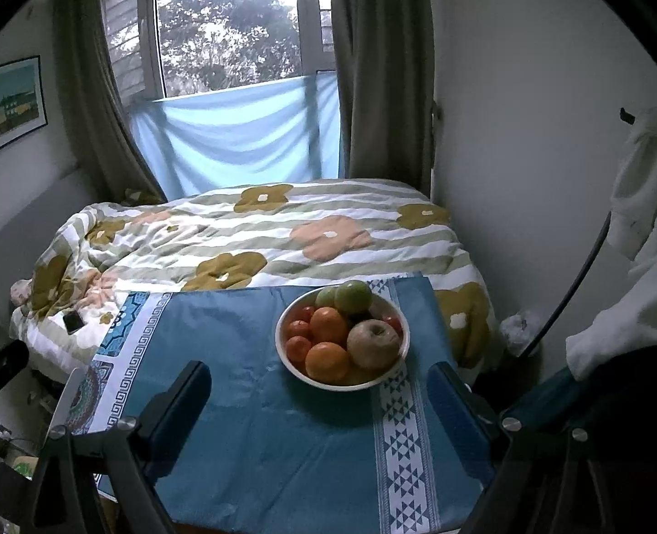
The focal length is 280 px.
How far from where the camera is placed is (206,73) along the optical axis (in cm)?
123.1

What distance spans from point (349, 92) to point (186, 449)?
1.58 meters

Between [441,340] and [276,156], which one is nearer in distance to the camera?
[441,340]

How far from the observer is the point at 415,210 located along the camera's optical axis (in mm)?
1136

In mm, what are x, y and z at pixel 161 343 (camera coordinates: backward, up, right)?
(-427, -134, -301)

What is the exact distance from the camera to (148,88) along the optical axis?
3.893ft

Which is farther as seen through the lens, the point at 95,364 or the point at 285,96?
the point at 285,96

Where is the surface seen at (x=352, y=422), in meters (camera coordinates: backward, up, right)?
(-0.320, -0.200, 0.033)

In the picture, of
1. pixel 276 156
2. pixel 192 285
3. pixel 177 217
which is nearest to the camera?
pixel 192 285

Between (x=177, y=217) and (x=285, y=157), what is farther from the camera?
(x=285, y=157)

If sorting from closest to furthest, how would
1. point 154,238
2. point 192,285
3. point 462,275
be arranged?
point 462,275, point 192,285, point 154,238

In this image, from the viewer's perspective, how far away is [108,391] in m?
0.33

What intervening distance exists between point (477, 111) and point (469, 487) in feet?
4.02

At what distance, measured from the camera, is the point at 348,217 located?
3.649ft

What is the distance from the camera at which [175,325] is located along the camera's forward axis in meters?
0.46

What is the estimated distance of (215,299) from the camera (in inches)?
20.29

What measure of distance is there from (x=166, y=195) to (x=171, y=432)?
1.96 metres

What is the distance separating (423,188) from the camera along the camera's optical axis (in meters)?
1.52

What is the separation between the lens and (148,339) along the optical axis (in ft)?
1.42

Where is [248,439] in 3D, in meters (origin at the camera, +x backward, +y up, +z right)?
(-0.299, -0.220, -0.103)

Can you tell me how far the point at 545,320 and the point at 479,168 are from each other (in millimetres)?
665

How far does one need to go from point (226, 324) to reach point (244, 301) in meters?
0.06

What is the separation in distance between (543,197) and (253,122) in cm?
150.2
